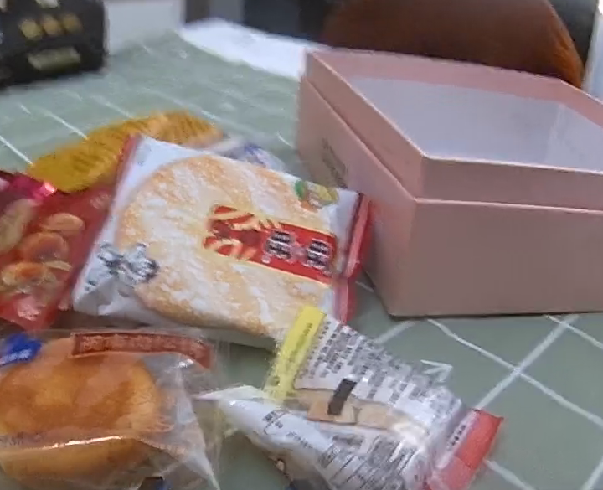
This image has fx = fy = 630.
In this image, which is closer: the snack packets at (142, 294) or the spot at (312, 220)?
the snack packets at (142, 294)
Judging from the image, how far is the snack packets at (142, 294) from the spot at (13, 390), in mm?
56 mm
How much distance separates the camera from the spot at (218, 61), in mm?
639 mm
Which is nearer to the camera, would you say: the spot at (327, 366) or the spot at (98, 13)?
the spot at (327, 366)
